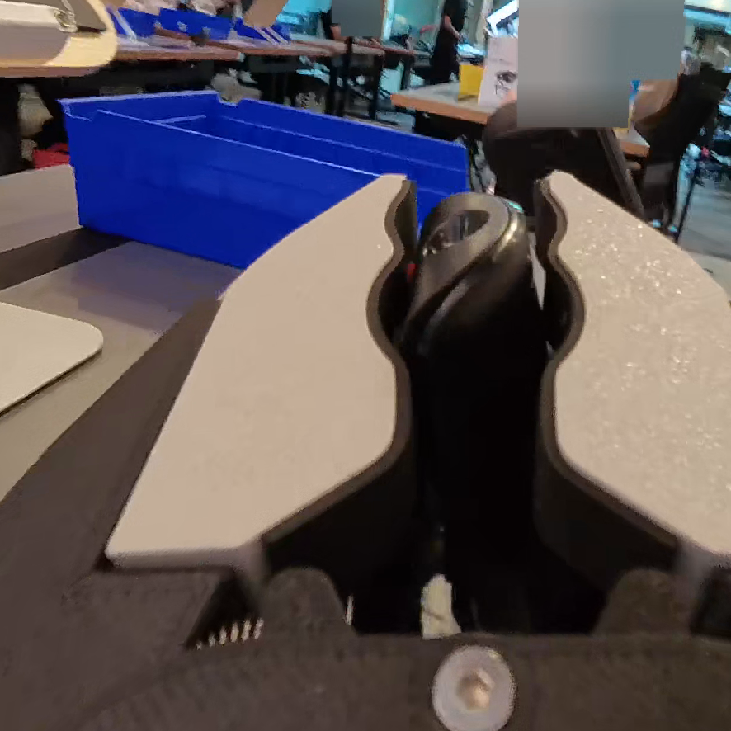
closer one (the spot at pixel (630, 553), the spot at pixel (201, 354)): The spot at pixel (630, 553).
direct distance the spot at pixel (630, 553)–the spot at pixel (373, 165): 63.8 cm.
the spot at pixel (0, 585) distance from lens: 7.1 cm.
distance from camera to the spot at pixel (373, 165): 66.3 cm.
